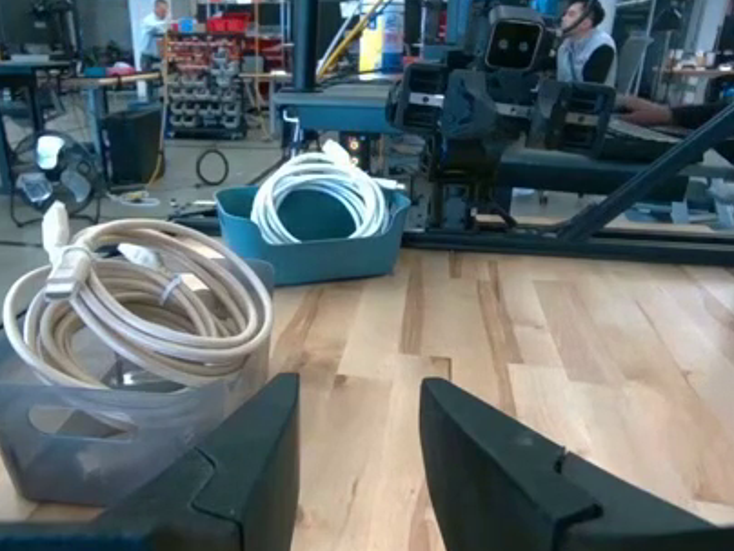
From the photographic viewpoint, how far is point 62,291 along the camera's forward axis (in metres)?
0.289

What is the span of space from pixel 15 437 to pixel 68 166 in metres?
3.315

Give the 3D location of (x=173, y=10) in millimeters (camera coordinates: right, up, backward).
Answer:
(-1438, 1960, -4275)

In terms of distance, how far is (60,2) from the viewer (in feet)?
11.672

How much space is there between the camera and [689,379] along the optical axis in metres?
0.480

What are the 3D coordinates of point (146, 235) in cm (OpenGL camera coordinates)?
(-13.9, 2.5, -35.7)

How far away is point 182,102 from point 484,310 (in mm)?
4215

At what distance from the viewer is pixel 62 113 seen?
3.514m

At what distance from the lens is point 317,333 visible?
506mm

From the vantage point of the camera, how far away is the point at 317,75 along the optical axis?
1143mm

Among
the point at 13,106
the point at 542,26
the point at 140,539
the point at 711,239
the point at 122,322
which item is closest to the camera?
the point at 140,539

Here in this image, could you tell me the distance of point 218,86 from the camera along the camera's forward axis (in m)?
4.299

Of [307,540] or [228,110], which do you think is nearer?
[307,540]

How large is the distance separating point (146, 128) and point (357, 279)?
125.85 inches

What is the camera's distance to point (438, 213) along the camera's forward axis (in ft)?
2.429

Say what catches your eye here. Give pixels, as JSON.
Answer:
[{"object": "beige cables", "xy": [138, 302]}]

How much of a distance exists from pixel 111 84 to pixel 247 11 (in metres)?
1.368

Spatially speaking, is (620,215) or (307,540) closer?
(307,540)
